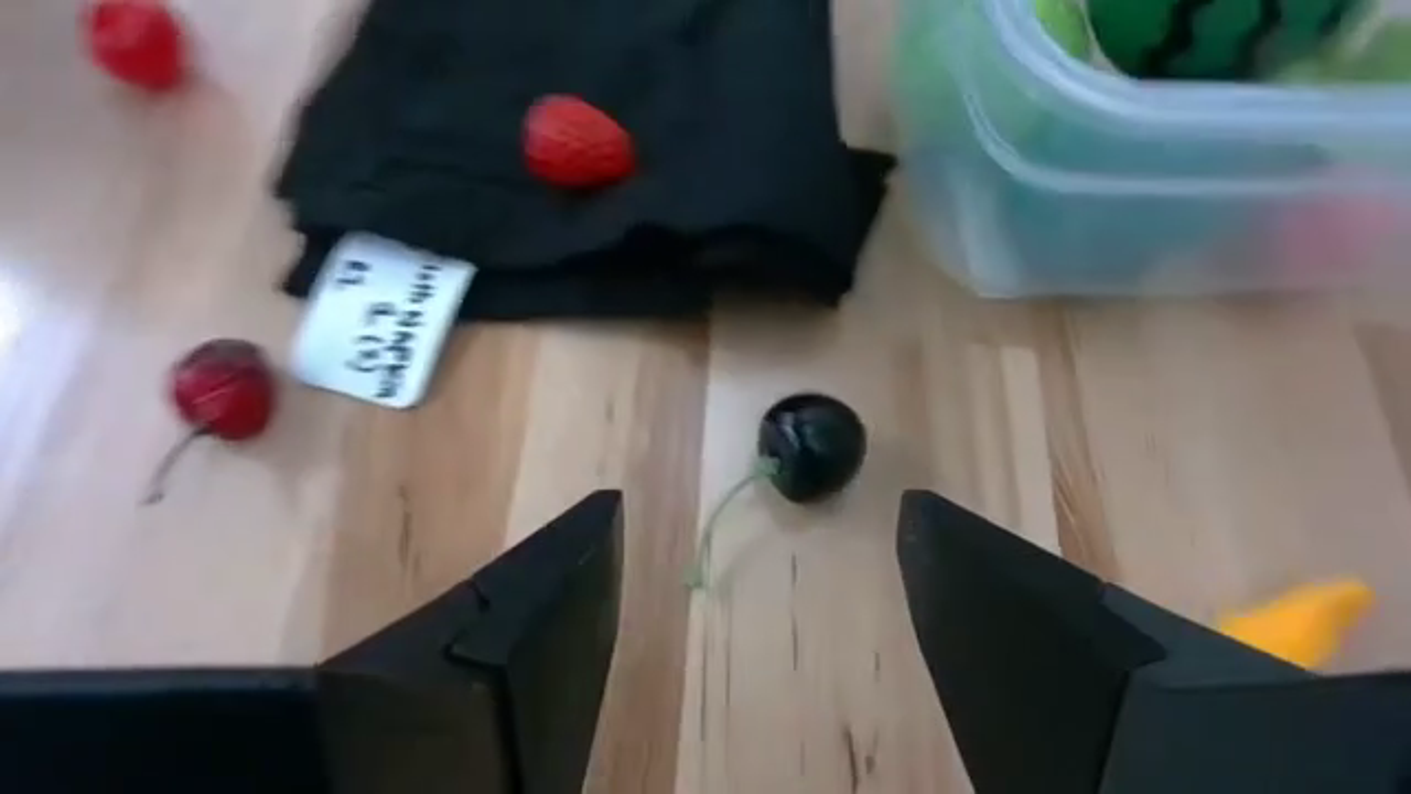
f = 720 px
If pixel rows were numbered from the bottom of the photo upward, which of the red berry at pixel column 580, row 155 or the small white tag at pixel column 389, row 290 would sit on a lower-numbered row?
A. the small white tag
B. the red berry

A

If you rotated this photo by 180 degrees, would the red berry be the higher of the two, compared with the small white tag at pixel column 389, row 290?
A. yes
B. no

B

